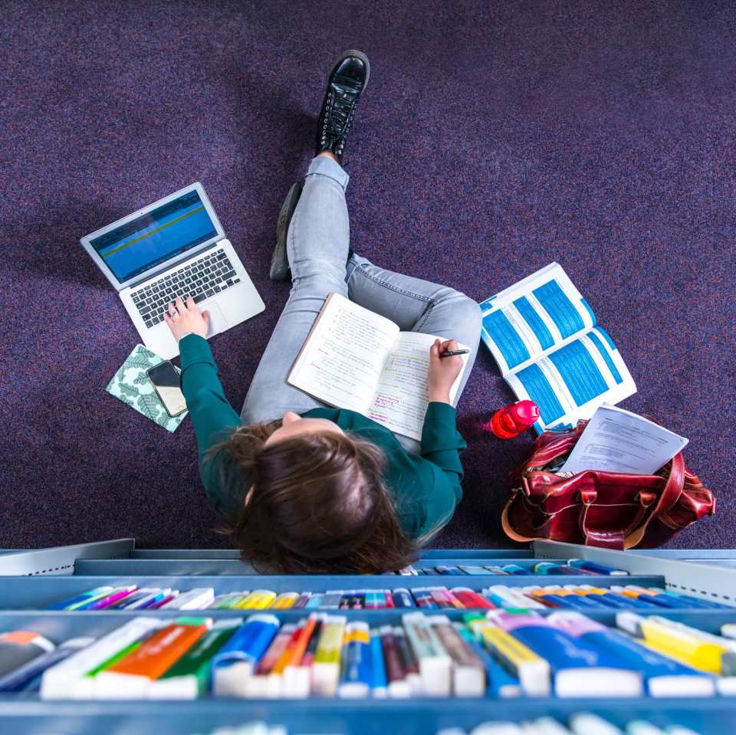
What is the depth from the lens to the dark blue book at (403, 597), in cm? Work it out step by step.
Edges: (393, 599), (413, 599)
Actual size parallel to the image plane ≈ 3.1 cm
Size in the image = 413 − 393 = 20 px
Focal length ≈ 540 px
Distance from the camera = focal length × actual size ÷ size in the image = 540 × 3.1 ÷ 20 = 83.7 cm
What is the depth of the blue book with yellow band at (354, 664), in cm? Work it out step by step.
Edges: (356, 621), (353, 697)
Actual size parallel to the image plane ≈ 8.1 cm
Size in the image = √((356 − 353)² + (697 − 621)²) = 76 px
Distance from the camera = focal length × actual size ÷ size in the image = 540 × 8.1 ÷ 76 = 57.6 cm
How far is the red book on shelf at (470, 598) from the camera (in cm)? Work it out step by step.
Edges: (451, 588), (490, 609)
Actual size parallel to the image plane ≈ 6.5 cm
Size in the image = √((490 − 451)² + (609 − 588)²) = 44 px
Distance from the camera = focal length × actual size ÷ size in the image = 540 × 6.5 ÷ 44 = 79.8 cm
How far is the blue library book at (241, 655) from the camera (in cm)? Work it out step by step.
Edges: (263, 613), (218, 696)
Actual size parallel to the image plane ≈ 9.6 cm
Size in the image = √((263 − 218)² + (696 − 613)²) = 94 px
Distance from the camera = focal length × actual size ÷ size in the image = 540 × 9.6 ÷ 94 = 55.1 cm
